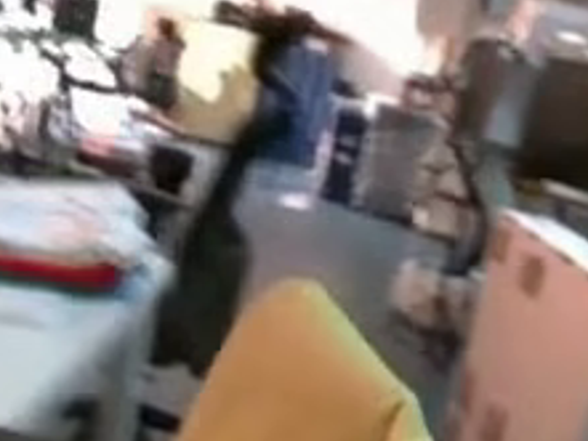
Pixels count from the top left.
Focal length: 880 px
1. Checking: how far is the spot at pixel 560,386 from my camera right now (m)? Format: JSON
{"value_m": 1.36}
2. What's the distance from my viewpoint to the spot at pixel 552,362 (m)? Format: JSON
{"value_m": 1.41}
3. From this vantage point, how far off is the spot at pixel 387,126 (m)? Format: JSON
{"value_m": 6.26}
